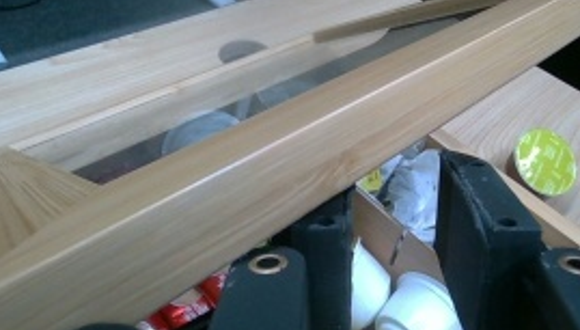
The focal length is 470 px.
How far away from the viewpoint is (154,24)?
64.76 inches

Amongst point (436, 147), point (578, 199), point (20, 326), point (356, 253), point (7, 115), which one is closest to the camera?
point (20, 326)

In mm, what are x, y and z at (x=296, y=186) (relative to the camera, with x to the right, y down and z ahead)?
(1, 4, 82)

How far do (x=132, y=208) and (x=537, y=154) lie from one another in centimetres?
33.6

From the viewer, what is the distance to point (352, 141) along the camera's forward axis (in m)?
0.087

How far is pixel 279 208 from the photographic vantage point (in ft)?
0.268

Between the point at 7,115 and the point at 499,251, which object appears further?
the point at 7,115

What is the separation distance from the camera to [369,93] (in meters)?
0.087

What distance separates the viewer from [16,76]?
41.5cm

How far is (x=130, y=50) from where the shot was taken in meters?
0.449

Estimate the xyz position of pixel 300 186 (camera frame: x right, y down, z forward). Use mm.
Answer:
(2, 4, 83)

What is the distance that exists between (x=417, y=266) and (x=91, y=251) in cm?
19.6

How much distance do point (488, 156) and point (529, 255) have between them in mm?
334

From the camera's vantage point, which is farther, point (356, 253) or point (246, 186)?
point (356, 253)

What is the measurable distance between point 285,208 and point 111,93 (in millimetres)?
360

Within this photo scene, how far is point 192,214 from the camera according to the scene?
7.4 cm

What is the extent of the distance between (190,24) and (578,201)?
39.5 cm

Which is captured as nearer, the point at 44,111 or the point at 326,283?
the point at 326,283

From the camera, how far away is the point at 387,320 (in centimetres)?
22.7

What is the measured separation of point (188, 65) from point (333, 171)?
14.86 inches

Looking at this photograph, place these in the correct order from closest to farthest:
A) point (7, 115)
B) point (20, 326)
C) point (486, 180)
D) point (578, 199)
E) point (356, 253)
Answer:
1. point (20, 326)
2. point (486, 180)
3. point (356, 253)
4. point (578, 199)
5. point (7, 115)

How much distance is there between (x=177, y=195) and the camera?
0.072m

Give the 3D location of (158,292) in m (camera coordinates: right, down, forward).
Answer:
(-0.020, 0.019, 0.074)
